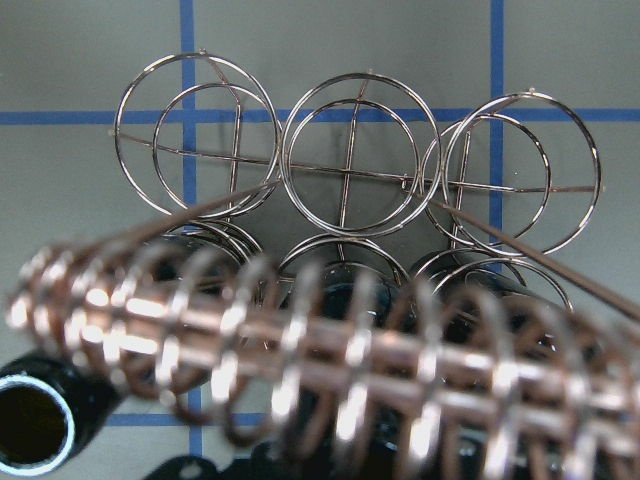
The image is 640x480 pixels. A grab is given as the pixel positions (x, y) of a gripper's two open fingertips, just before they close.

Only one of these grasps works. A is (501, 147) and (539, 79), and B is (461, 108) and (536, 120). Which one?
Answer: A

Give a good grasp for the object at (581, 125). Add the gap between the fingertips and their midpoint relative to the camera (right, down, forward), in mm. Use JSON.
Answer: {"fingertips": [[515, 158], [533, 78]], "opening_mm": 56, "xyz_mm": [138, -82, 320]}

